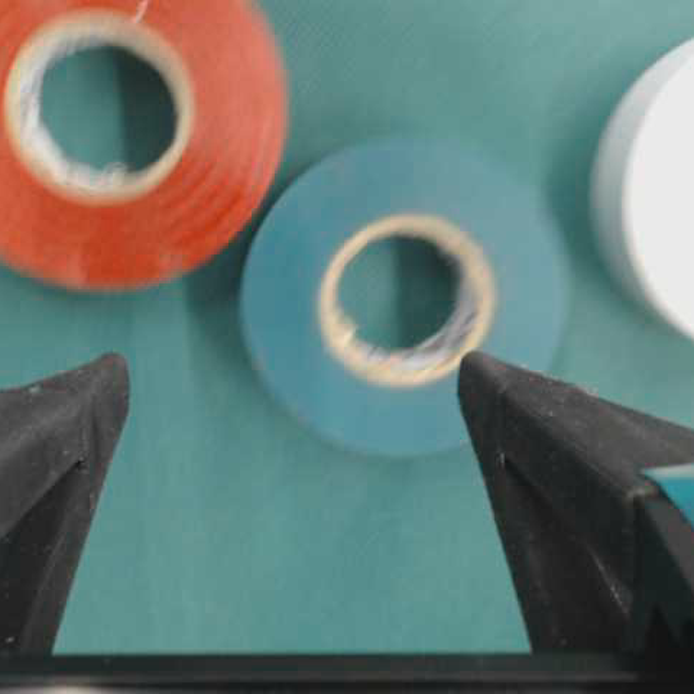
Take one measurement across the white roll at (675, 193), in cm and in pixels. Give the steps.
Actual size ≈ 6.3 cm
Opposite edges: (675, 48), (675, 328)
Apparent size = 328 − 48 = 280 px
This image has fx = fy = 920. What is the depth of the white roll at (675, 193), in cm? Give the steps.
Depth = focal length × actual size / apparent size = 920 × 6.3 / 280 = 20.7 cm
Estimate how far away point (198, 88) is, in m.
0.19
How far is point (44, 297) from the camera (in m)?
0.21
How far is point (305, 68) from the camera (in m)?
0.21
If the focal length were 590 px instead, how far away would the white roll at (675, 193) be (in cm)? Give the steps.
Depth = focal length × actual size / apparent size = 590 × 6.3 / 280 = 13.3 cm
